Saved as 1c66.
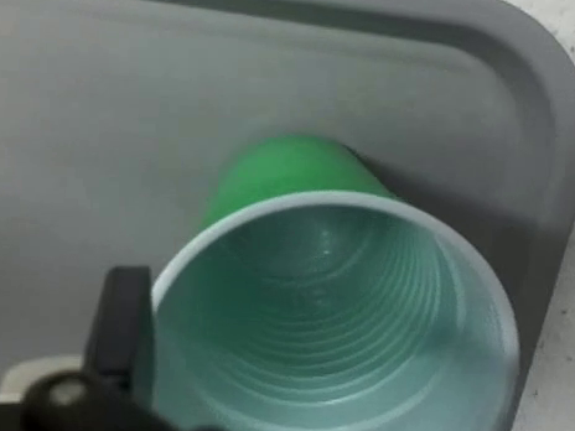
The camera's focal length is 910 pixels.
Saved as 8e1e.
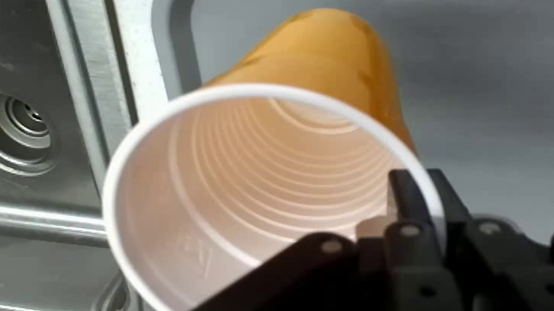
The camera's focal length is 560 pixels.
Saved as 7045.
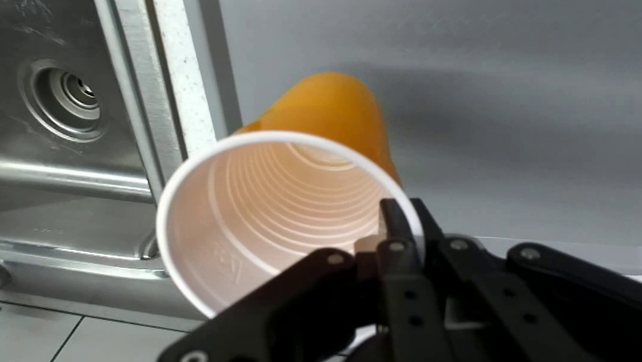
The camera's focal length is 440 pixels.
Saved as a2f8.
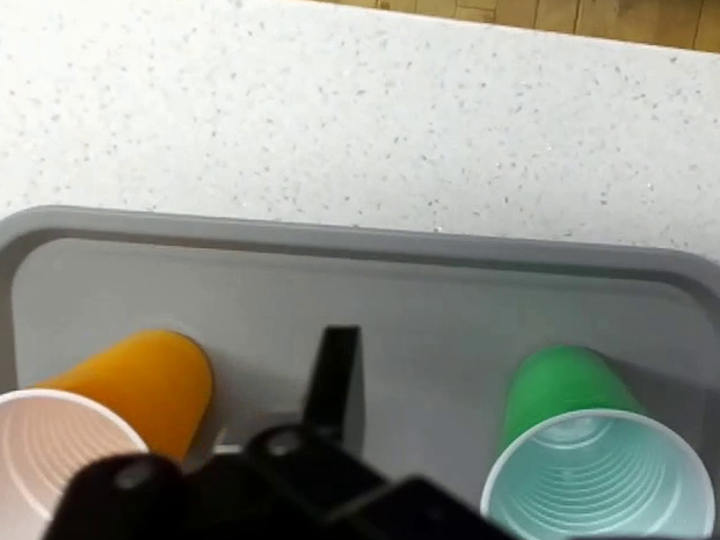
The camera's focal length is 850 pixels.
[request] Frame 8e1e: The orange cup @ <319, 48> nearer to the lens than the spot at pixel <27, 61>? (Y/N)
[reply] Y
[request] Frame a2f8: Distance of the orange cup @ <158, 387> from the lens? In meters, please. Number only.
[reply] 0.41
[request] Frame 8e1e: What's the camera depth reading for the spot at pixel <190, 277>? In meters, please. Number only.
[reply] 0.18
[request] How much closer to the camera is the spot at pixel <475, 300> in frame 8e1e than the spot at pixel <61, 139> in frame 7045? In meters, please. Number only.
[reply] 0.44
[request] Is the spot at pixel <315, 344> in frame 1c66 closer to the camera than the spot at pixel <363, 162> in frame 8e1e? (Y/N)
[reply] N
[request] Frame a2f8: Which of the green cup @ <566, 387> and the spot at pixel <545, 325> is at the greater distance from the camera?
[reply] spot at pixel <545, 325>
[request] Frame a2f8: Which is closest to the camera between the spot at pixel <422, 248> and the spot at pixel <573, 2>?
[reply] spot at pixel <422, 248>
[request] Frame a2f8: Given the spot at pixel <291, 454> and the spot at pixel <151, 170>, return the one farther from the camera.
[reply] spot at pixel <151, 170>
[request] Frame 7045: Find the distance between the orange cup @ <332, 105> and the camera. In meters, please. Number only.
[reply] 0.16
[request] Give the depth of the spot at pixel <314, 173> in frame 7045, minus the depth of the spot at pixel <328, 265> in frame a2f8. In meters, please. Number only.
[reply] -0.22
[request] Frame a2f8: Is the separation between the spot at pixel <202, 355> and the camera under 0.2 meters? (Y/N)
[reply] N
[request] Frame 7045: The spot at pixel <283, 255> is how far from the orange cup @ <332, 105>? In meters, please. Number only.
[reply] 0.07
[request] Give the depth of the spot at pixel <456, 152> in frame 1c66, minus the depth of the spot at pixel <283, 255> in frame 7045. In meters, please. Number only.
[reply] 0.14
